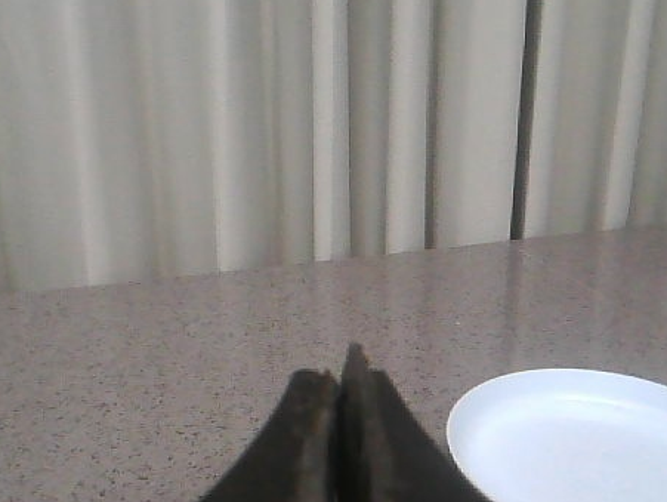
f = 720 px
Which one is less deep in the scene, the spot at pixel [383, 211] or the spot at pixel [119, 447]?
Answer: The spot at pixel [119, 447]
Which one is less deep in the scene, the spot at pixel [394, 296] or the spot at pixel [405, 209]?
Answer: The spot at pixel [394, 296]
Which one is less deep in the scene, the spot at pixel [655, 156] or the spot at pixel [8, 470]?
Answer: The spot at pixel [8, 470]
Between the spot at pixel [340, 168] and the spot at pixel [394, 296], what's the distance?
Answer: Approx. 16.3 cm
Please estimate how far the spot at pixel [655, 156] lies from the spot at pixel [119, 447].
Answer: Approx. 75.1 cm
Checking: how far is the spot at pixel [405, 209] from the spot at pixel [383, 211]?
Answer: Approx. 2.6 cm
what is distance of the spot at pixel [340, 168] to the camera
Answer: Approx. 77.7 cm
